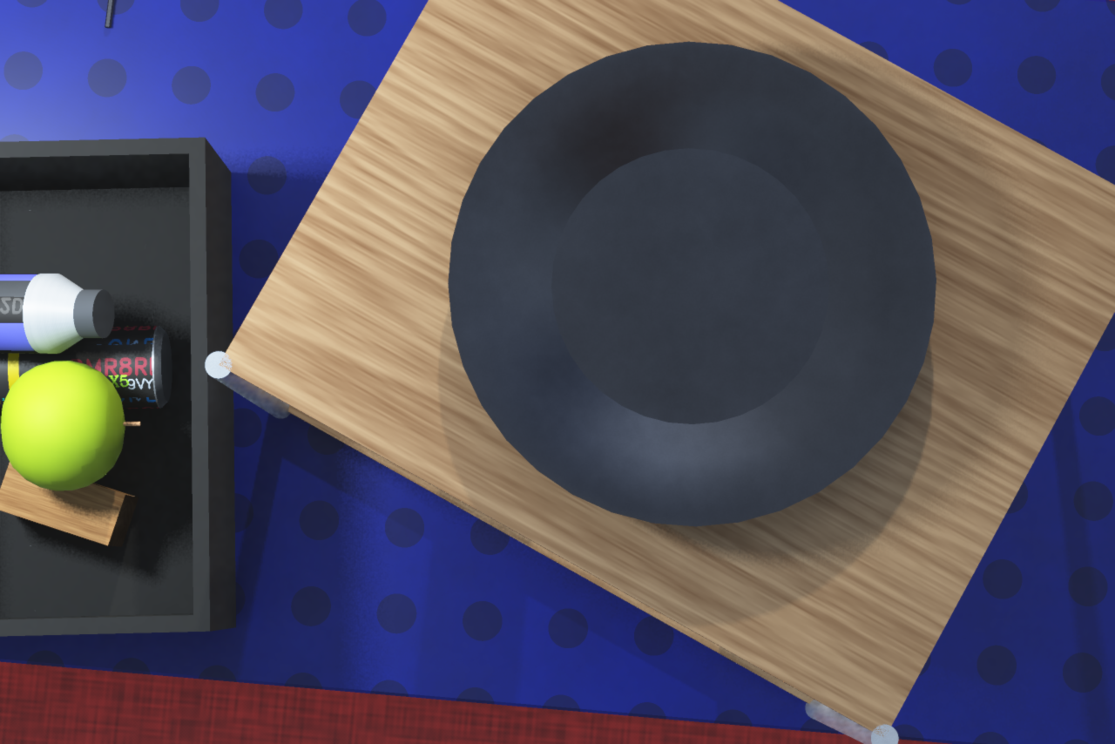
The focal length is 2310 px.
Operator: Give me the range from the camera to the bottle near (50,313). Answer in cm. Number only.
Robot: 141
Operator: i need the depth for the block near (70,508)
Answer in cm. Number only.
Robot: 145
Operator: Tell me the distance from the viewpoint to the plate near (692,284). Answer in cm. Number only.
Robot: 122
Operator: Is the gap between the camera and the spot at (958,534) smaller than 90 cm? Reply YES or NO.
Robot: NO
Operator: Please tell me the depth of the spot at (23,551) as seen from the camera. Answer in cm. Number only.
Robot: 150
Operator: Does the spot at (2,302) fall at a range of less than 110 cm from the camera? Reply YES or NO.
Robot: NO
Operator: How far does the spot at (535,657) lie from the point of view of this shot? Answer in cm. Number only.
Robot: 150
